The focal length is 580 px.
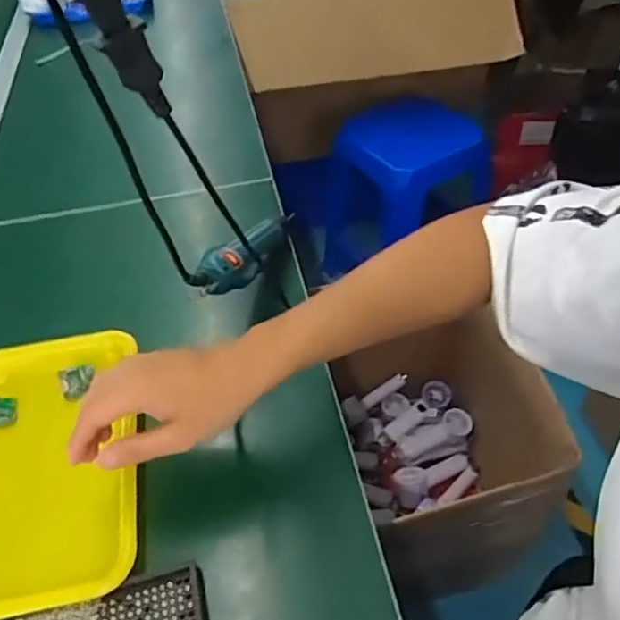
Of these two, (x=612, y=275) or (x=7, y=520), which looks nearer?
(x=612, y=275)

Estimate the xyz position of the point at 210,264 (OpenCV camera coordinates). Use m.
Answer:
(-0.089, -0.041, 0.519)

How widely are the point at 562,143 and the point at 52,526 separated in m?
1.210

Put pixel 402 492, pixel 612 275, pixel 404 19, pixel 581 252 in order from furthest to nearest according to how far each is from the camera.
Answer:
pixel 404 19 → pixel 402 492 → pixel 581 252 → pixel 612 275

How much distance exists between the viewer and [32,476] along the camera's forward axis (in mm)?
523

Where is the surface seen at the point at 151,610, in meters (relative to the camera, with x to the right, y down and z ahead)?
(-0.112, 0.213, 0.408)

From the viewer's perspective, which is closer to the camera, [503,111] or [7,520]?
[7,520]

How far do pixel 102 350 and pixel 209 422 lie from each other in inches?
7.69

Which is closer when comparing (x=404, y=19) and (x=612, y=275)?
(x=612, y=275)

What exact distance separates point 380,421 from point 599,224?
93.9 cm

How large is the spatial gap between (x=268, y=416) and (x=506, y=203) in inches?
11.01

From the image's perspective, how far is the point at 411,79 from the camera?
4.185 feet

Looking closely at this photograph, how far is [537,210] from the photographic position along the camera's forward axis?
413 millimetres

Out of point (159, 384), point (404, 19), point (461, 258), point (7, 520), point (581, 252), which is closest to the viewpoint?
point (581, 252)

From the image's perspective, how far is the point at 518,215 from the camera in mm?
423

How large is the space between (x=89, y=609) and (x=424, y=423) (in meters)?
0.919

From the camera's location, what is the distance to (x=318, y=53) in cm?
144.5

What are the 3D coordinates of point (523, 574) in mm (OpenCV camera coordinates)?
(411, 507, 1092)

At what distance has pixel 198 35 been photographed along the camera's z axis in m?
1.390

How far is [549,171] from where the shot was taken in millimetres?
1486

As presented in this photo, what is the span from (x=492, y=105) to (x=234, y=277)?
114.7cm

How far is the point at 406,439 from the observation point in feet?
3.966

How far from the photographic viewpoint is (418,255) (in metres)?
0.459
